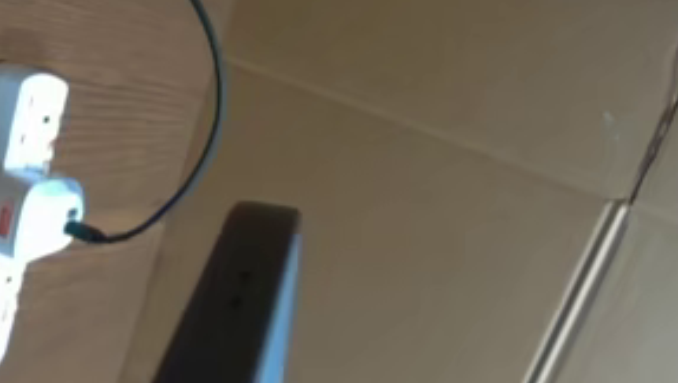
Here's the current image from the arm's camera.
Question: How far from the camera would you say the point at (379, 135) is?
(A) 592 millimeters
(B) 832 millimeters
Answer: B

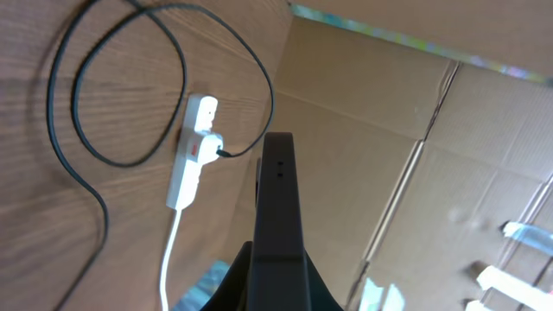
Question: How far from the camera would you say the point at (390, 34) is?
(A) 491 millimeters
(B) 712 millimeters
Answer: B

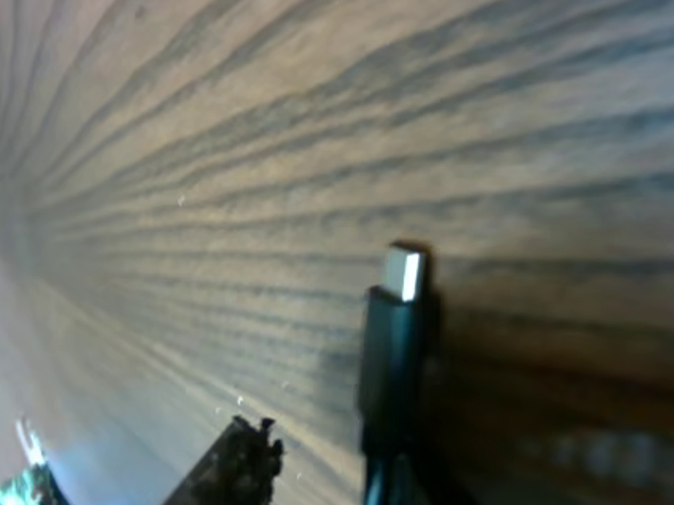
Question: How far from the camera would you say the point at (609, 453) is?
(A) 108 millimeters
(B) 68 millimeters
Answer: B

